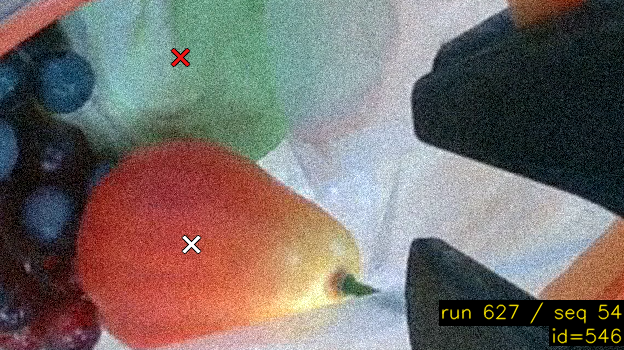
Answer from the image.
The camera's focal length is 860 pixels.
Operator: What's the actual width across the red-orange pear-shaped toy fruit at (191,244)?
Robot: roughly 7.1 cm
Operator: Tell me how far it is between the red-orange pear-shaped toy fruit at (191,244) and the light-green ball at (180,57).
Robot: roughly 6.1 cm
